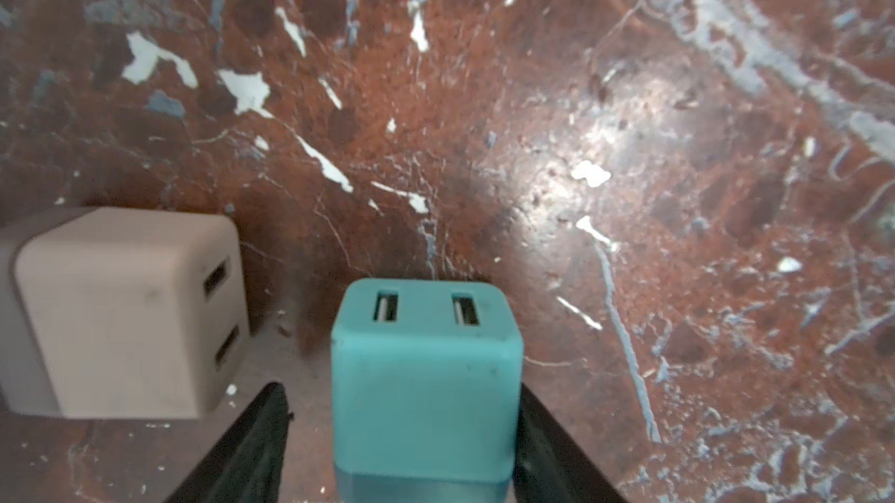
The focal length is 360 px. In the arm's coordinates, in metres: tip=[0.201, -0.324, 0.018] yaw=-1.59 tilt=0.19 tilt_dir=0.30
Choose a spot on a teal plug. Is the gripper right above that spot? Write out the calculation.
Teal plug: pixel (426, 391)
Going straight down, the gripper lands at: (393, 407)
Gap right in the image ≈ 0.008 m
Gap up in the image ≈ 0.020 m
Image right, in the arm's axes = (cos(yaw), sin(yaw)) = (cos(-1.59), sin(-1.59)) = (-0.019, -1.000)
Image up, in the arm's axes = (-sin(yaw), cos(yaw)) = (1.000, -0.019)
Move = gap right * image right + gap up * image up = 0.008 * (-0.019, -1.000) + 0.020 * (1.000, -0.019) = (0.020, -0.008) m
Target = tip + move = (0.201, -0.324) + (0.020, -0.008) = (0.221, -0.332) m
Length of the move = sqrt(0.020^2 + (-0.008)^2) = 0.022 m
Lined up (within 0.02 m)? 0.022 >= 0.02, so no
